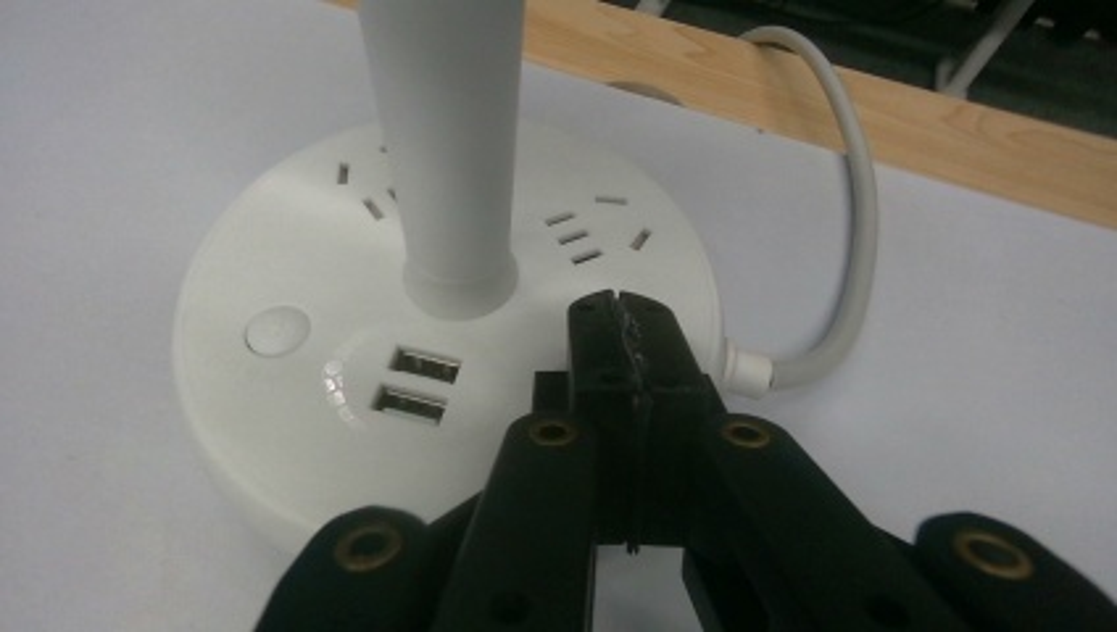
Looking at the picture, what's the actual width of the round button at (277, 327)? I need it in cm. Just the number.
1.3
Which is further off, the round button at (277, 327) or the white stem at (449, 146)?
round button
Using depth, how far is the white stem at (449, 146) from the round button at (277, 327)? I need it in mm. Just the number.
56
